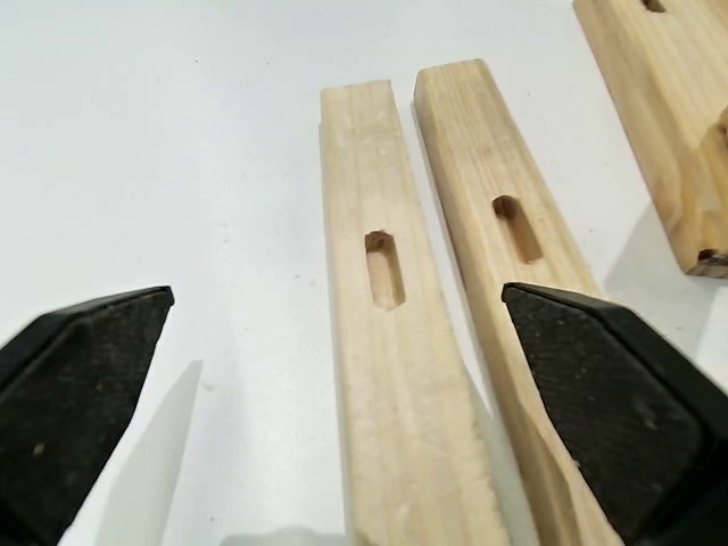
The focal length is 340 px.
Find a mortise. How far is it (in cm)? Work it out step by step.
Location: (506, 207)
Edge pixels: (501, 195), (534, 261)
Span in pixels = √((534 − 501)² + (261 − 195)²) = 74 px
Actual span ≈ 2.9 cm
Depth = focal length × actual span ÷ span in pixels = 340 × 2.9 ÷ 74 = 13.3 cm
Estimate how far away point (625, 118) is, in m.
0.169
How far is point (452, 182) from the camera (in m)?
0.138
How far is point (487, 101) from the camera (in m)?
0.155
